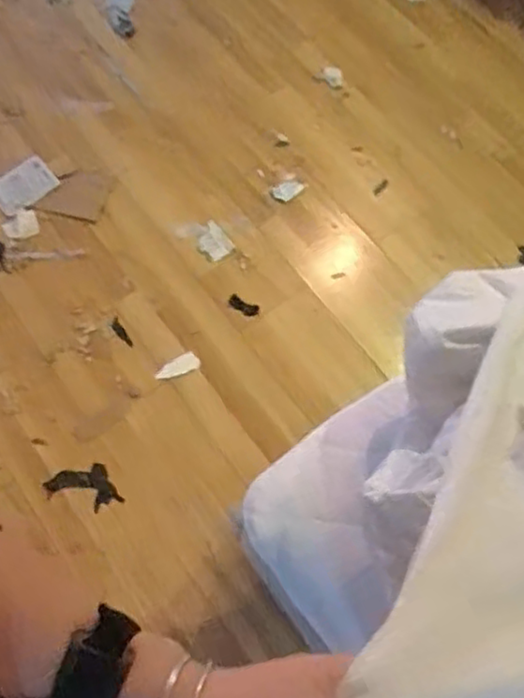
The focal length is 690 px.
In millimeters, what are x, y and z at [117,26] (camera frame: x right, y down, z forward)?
(-417, -897, 2003)

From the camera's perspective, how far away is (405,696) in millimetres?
389

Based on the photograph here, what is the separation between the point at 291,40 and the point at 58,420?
1.284m

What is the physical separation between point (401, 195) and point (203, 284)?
0.592 metres

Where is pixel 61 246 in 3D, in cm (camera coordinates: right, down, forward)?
(-48.7, -23.8, 164.1)

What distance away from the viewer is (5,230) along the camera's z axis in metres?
1.615

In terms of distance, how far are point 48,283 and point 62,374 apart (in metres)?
0.225

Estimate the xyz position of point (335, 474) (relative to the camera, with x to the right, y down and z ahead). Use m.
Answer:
(0.097, 0.176, 0.937)

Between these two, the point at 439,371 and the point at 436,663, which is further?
the point at 439,371

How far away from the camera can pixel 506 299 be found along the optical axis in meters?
0.818

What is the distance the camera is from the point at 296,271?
5.667ft

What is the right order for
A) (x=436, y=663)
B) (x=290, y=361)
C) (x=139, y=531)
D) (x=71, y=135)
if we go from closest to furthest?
(x=436, y=663), (x=139, y=531), (x=290, y=361), (x=71, y=135)

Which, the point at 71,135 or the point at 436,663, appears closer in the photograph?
the point at 436,663

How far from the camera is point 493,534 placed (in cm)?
49.8

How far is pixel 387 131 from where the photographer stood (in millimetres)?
1944

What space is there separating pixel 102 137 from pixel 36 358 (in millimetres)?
659

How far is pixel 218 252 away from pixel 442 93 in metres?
0.803

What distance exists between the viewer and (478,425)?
1.892 feet

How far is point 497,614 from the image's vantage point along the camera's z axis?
1.518 ft

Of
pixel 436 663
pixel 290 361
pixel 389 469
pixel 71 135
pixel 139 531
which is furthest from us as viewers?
pixel 71 135

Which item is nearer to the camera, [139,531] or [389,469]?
[389,469]

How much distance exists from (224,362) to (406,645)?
122.4 cm

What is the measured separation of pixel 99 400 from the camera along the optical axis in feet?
4.961
